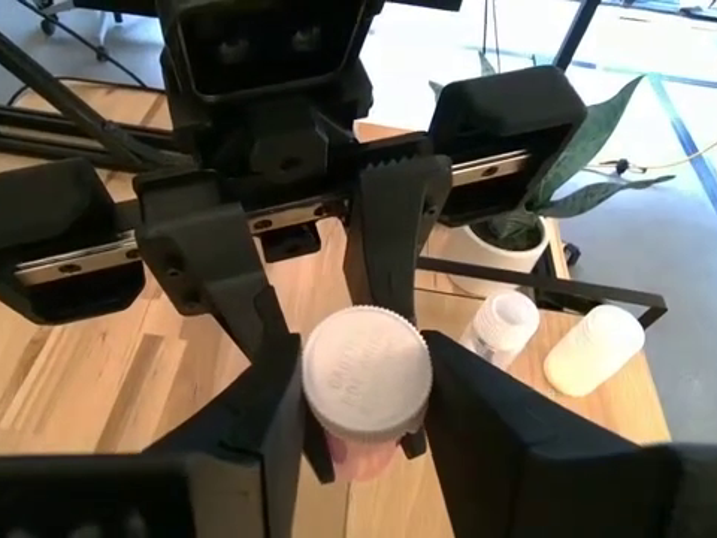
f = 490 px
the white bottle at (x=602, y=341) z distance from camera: 27.3 cm
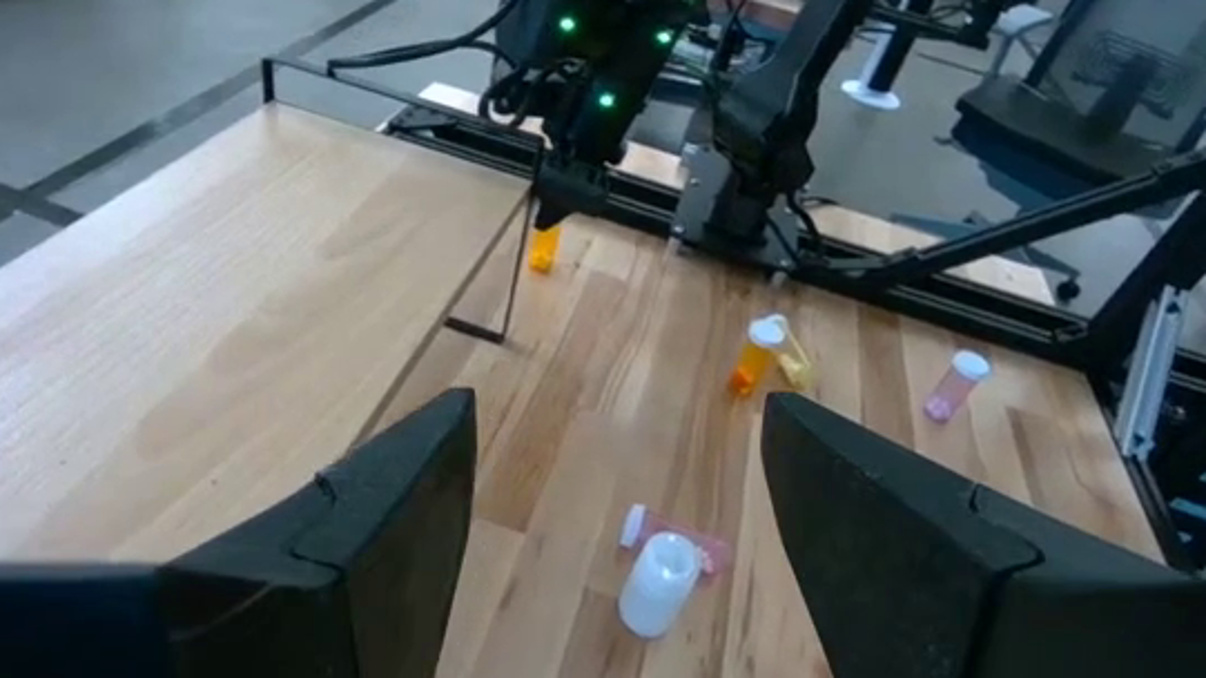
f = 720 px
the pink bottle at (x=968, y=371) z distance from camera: 56.3 cm
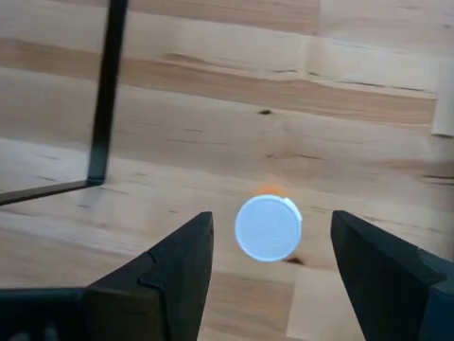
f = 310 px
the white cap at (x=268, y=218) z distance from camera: 12.4 cm
